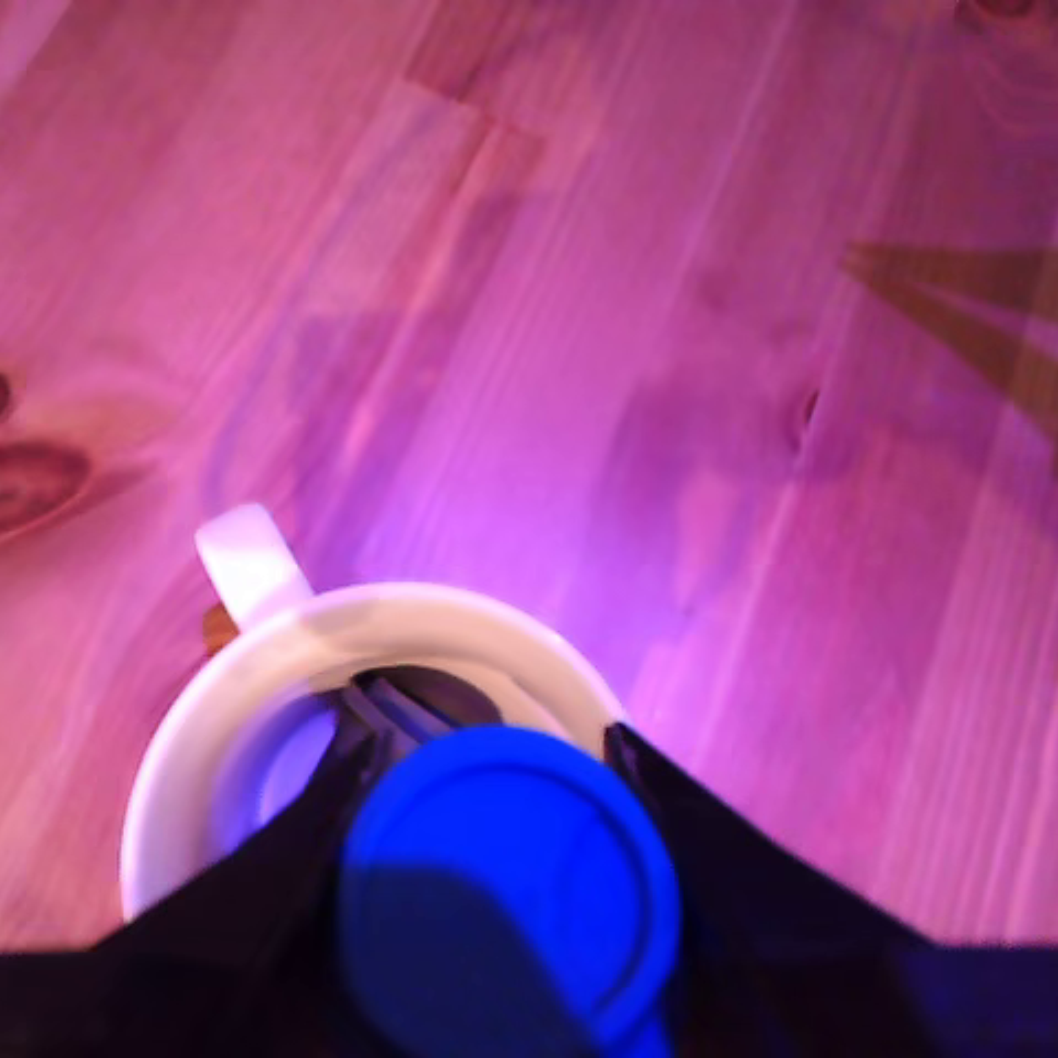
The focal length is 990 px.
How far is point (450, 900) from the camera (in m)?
0.09
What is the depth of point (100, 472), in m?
0.24
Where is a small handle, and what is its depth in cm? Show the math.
Location: (245, 556)
Opposite edges: (212, 583), (285, 546)
Apparent size = √((285 − 212)² + (583 − 546)²) = 82 px
True size ≈ 1.4 cm
Distance from the camera = focal length × true size ÷ apparent size = 990 × 1.4 ÷ 82 = 16.9 cm
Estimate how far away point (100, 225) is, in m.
0.26
